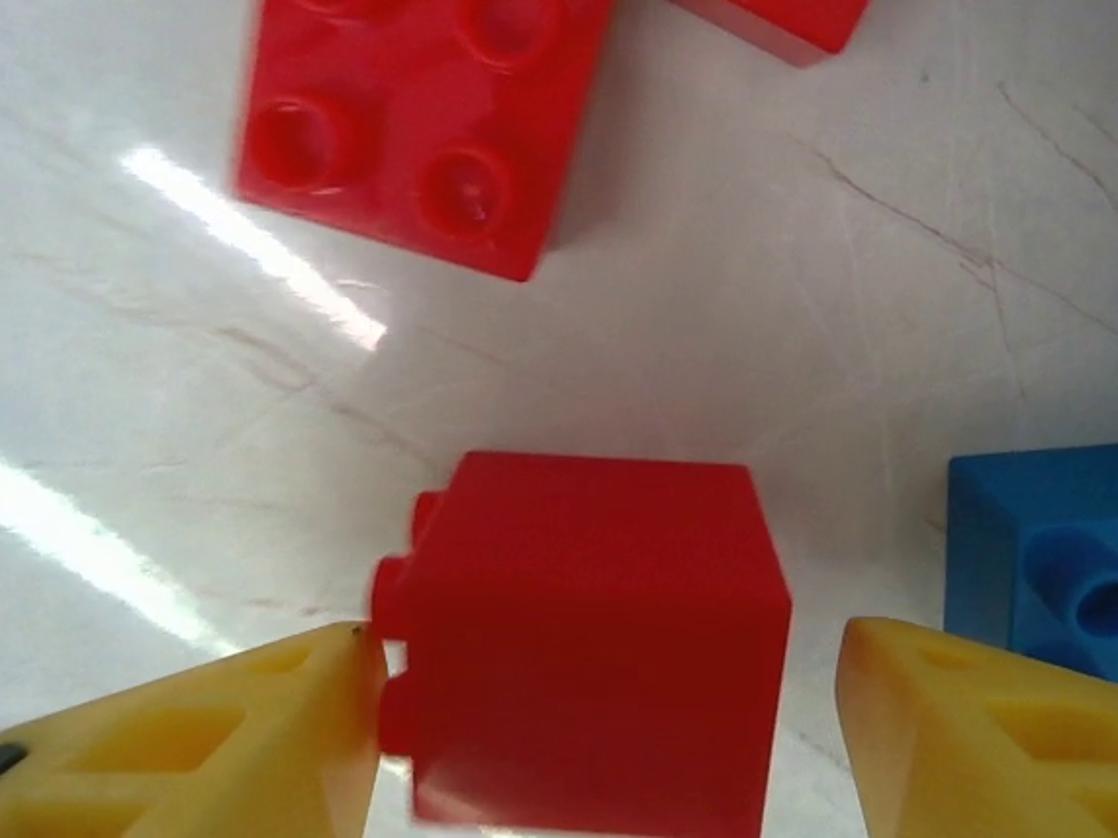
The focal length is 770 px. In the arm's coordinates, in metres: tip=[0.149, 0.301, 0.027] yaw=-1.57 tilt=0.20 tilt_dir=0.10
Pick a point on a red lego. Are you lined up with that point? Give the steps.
Red lego: at (588, 611)
Spot straight below the gripper: (610, 661)
Offset right in the image ≈ -0.002 m
Offset up in the image ≈ 0.016 m
Image right, in the arm's axes = (cos(yaw), sin(yaw)) = (cos(-1.57), sin(-1.57)) = (0.001, -1.000)
Image up, in the arm's axes = (-sin(yaw), cos(yaw)) = (1.000, 0.001)
Move = offset right × image right + offset up × image up = -0.002 × (0.001, -1.000) + 0.016 × (1.000, 0.001) = (0.016, 0.002) m
New position = tip + move = (0.149, 0.301) + (0.016, 0.002) = (0.165, 0.303) m
Distance to move = √(0.016² + 0.002²) = 0.016 m
Lined up (within 0.02 m)? 0.016 < 0.02, so yes
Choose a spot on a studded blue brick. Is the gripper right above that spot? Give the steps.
Studded blue brick: at (1087, 555)
Spot straight below the gripper: (610, 661)
Offset right in the image ≈ 0.052 m
Offset up in the image ≈ 0.017 m
Image right, in the arm's axes = (cos(yaw), sin(yaw)) = (cos(-1.57), sin(-1.57)) = (0.001, -1.000)
Image up, in the arm's axes = (-sin(yaw), cos(yaw)) = (1.000, 0.001)
Move = offset right × image right + offset up × image up = 0.052 × (0.001, -1.000) + 0.017 × (1.000, 0.001) = (0.017, -0.052) m
New position = tip + move = (0.149, 0.301) + (0.017, -0.052) = (0.166, 0.249) m
Distance to move = √(0.017² + (-0.052)²) = 0.055 m
Lined up (within 0.02 m)? 0.055 ≥ 0.02, so no
